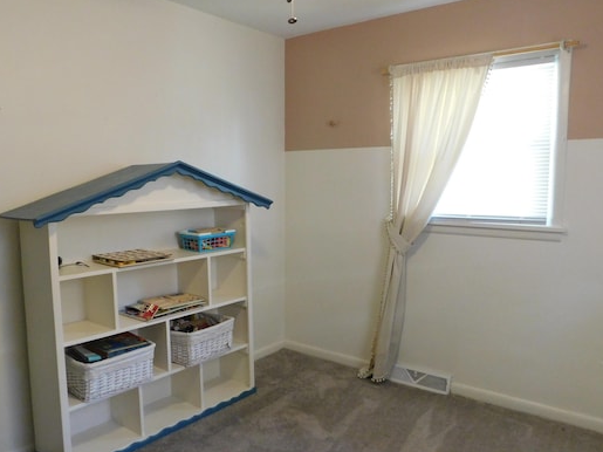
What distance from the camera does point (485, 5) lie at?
267cm

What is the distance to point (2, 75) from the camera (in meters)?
2.02

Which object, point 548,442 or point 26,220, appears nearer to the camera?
point 26,220

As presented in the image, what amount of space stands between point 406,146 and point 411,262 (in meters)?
0.70

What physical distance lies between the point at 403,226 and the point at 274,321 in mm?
1235

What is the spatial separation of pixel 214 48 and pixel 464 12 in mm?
1430

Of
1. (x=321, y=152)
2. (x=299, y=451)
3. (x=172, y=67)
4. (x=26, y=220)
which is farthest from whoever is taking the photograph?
(x=321, y=152)

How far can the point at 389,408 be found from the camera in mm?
2721

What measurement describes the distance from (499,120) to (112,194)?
6.62 feet

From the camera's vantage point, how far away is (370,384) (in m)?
3.02

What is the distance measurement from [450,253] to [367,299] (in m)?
0.65

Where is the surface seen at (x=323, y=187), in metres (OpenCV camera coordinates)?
(0.15, -0.26, 3.37)

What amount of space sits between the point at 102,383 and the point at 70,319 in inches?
15.0

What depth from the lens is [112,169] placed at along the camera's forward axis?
2.43 metres

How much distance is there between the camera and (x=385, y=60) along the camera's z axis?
3030 mm

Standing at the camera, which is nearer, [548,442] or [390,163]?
[548,442]

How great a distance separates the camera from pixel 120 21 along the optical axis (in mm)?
2425

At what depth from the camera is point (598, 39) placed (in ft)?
7.87

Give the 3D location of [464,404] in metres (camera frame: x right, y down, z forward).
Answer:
(0.92, 1.01, 2.78)

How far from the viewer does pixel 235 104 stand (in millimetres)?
3112

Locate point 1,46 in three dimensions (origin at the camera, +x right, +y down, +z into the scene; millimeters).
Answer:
(-1263, -757, 2005)

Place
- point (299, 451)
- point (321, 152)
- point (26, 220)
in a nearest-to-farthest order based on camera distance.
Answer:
point (26, 220)
point (299, 451)
point (321, 152)
